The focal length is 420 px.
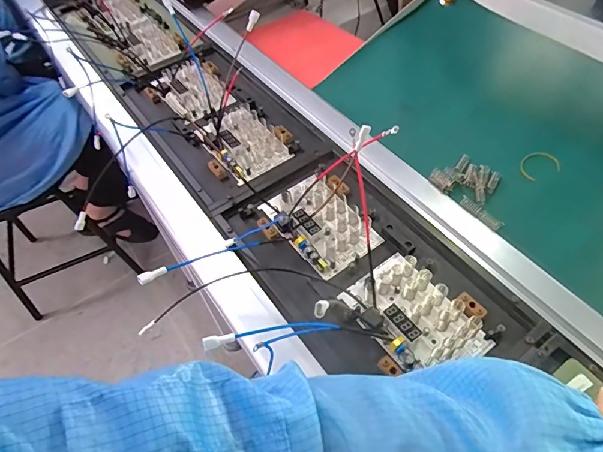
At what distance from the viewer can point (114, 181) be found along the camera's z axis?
115.5 cm

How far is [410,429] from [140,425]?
0.151 metres

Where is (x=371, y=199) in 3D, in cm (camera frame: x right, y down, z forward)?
(8.7, -3.3, 52.0)

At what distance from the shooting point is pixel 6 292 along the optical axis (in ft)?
4.569

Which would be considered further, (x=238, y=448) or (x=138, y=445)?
(x=238, y=448)

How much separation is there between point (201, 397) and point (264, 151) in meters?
0.394

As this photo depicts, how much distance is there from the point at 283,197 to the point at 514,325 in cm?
28.9

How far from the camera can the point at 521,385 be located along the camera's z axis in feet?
0.785

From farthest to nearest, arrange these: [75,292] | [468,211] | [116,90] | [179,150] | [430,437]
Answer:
[75,292]
[116,90]
[179,150]
[468,211]
[430,437]

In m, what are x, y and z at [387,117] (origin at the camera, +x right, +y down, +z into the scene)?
(0.125, -0.156, 0.601)

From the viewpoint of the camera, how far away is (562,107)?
53.4cm

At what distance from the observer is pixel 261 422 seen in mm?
254

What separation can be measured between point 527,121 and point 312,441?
0.494 m

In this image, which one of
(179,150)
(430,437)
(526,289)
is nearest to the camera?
(430,437)

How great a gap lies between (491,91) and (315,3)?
0.640 metres

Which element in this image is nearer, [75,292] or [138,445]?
[138,445]

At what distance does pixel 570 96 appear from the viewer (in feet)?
1.755

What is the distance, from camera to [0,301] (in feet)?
4.593

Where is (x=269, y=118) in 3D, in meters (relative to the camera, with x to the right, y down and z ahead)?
(-0.048, -0.159, 0.620)

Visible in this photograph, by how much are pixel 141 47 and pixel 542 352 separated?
2.514 feet

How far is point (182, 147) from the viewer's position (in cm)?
56.8

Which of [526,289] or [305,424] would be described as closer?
[305,424]

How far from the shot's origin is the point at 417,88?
607 mm
